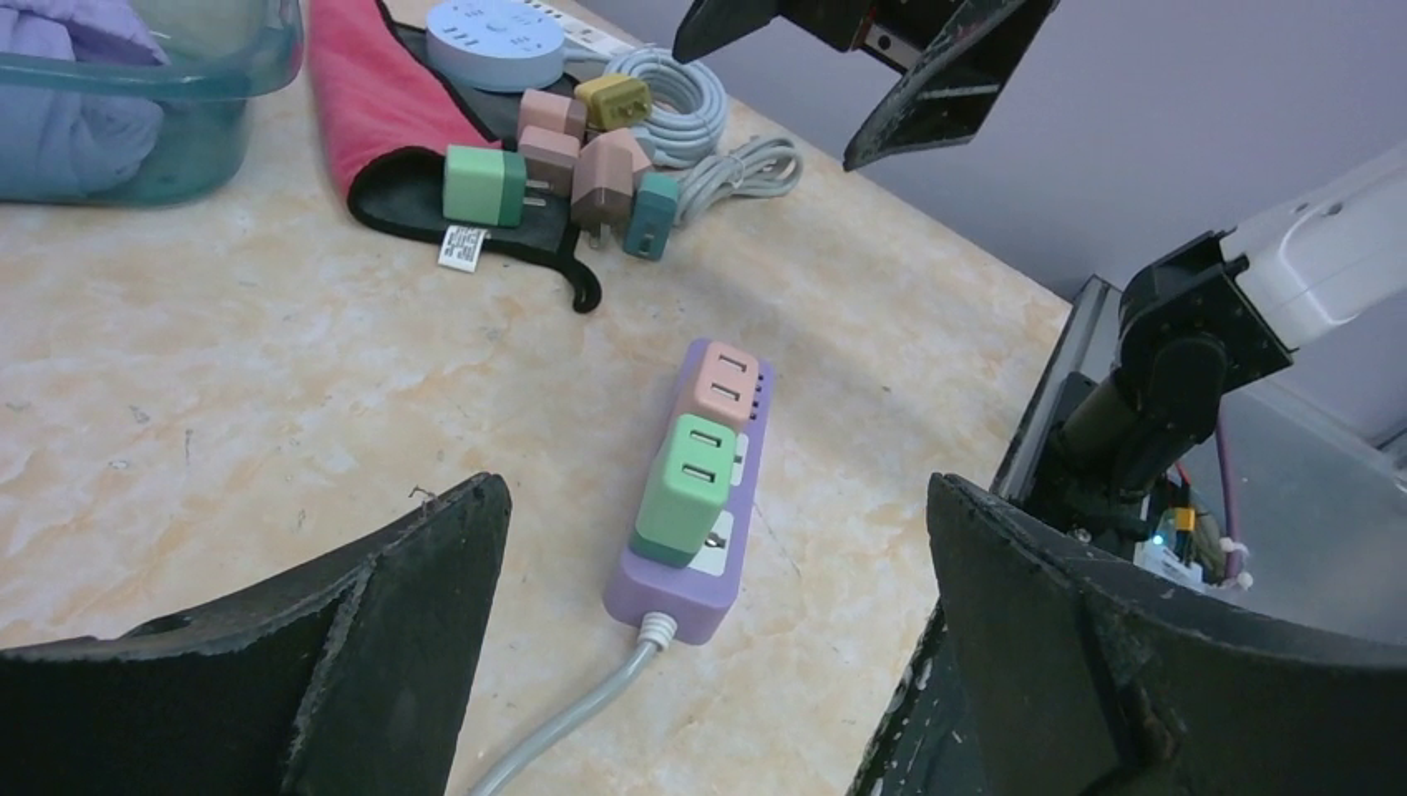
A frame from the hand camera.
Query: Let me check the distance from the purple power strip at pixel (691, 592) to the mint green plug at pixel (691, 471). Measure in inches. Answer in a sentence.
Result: The purple power strip at pixel (691, 592) and the mint green plug at pixel (691, 471) sit about 2.0 in from each other.
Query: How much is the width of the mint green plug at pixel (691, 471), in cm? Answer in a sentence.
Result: A grasp on the mint green plug at pixel (691, 471) requires a jaw opening of about 2.8 cm.
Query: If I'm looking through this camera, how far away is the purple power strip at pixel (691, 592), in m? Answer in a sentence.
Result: The z-distance from the camera to the purple power strip at pixel (691, 592) is 0.277 m.
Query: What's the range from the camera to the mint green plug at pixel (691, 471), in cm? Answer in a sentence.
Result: The z-distance from the camera to the mint green plug at pixel (691, 471) is 26.1 cm.
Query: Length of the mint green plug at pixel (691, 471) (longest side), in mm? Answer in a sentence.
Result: The true length of the mint green plug at pixel (691, 471), not its pixel size, is 57 mm.
